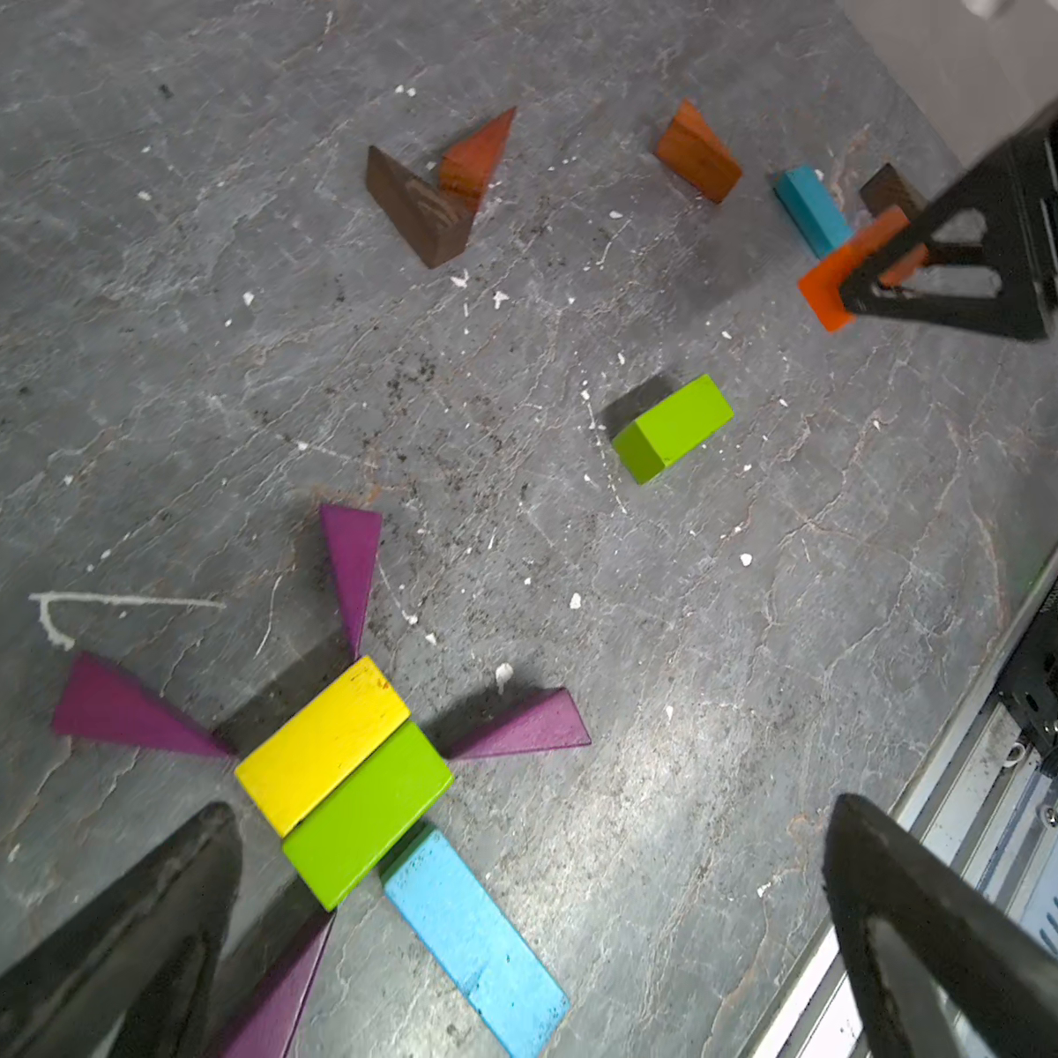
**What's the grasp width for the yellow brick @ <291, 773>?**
2.9 centimetres

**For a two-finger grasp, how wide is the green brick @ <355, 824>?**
2.9 centimetres

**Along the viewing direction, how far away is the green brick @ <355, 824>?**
22.0 centimetres

